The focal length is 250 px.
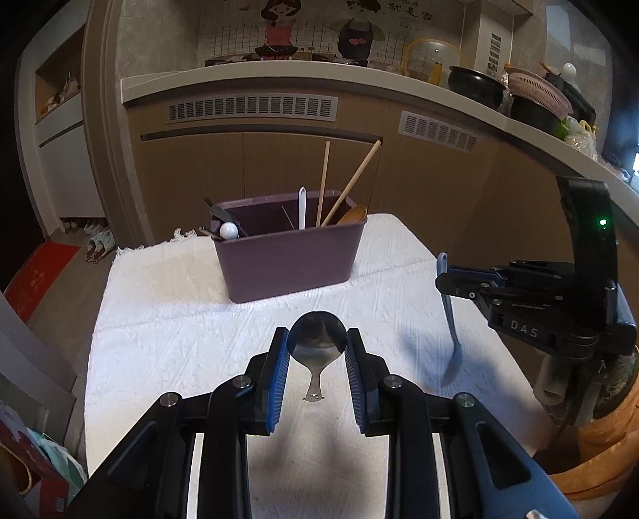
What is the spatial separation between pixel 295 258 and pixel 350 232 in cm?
7.3

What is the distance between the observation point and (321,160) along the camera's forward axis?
729 mm

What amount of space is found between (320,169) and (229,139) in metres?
0.32

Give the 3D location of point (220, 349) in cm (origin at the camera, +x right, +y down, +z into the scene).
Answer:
(-11.5, 9.1, 26.2)

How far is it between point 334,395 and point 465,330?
0.728 feet

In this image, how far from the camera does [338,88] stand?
56.3cm

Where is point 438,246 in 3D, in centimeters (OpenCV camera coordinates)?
(48.8, -10.2, 91.4)

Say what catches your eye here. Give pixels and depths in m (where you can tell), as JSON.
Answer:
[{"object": "shiny round-bowled metal spoon", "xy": [318, 339], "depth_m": 0.112}, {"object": "wooden sticks", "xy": [350, 184], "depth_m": 0.338}, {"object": "purple plastic utensil caddy", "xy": [288, 264], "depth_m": 0.296}, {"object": "grey-blue plastic spoon", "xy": [449, 315]}, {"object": "white textured cloth", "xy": [160, 343], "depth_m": 0.251}]

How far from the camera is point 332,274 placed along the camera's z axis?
1.114 feet

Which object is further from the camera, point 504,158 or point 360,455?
point 504,158

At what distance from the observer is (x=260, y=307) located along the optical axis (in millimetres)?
315

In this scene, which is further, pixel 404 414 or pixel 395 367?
pixel 395 367

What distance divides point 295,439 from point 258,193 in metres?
0.79

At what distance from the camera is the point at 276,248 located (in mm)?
273

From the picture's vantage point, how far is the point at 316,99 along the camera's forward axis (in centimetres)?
59.1

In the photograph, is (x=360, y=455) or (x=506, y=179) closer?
(x=360, y=455)

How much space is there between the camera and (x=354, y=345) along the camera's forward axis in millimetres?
102

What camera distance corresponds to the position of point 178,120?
0.63m
